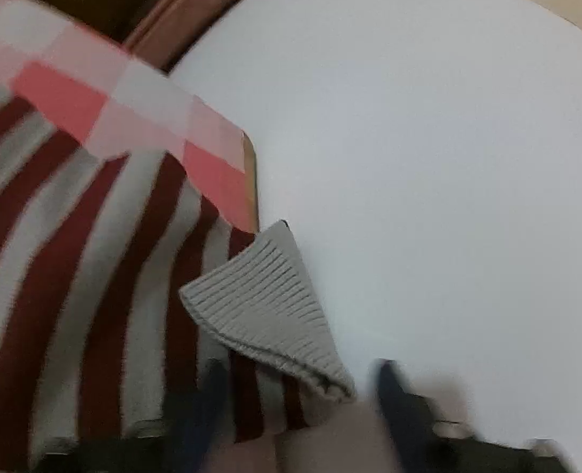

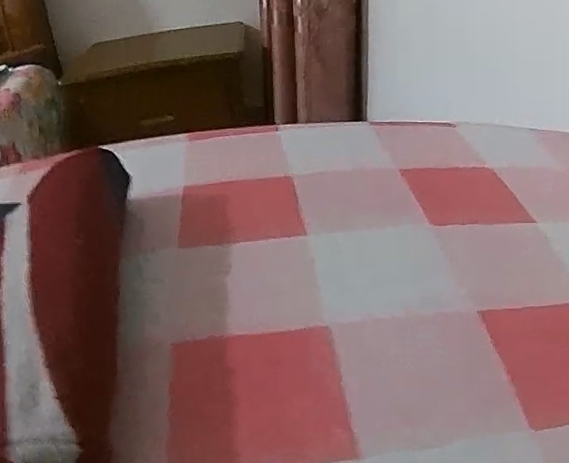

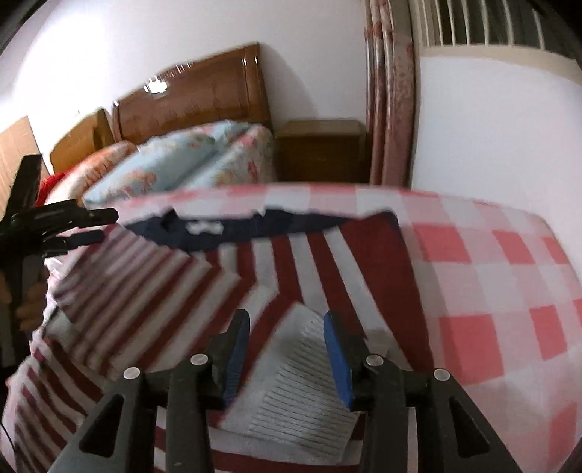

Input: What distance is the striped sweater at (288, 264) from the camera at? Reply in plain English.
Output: I'd say 18.1cm.
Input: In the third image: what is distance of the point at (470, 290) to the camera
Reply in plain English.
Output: The depth is 14.4cm.
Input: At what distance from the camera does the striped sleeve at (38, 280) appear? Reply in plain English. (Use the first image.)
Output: It's 8.5cm away.
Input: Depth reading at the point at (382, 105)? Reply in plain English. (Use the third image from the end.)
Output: 21.7cm.
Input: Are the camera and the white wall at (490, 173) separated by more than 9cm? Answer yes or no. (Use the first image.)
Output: Yes
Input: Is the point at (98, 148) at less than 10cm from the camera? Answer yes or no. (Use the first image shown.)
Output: No
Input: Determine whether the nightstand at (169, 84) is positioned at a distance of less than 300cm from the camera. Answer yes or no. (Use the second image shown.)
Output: Yes
